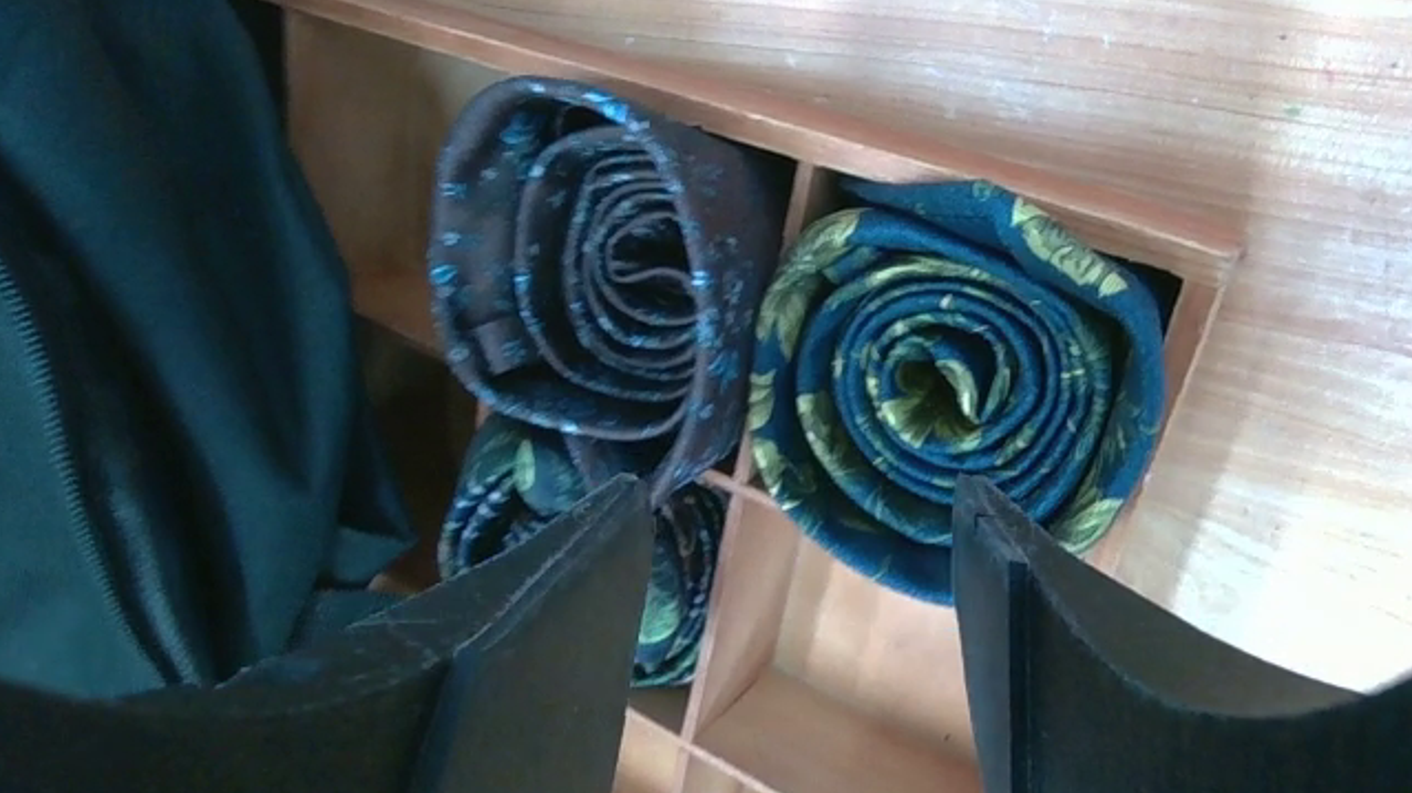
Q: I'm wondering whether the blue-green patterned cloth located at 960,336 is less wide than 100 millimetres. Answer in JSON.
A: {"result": true}
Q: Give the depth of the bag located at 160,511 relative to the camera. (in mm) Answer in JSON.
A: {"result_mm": 199}
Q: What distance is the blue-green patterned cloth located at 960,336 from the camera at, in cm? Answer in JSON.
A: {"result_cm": 21.5}
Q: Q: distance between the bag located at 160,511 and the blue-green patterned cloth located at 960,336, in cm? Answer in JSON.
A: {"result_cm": 17.6}
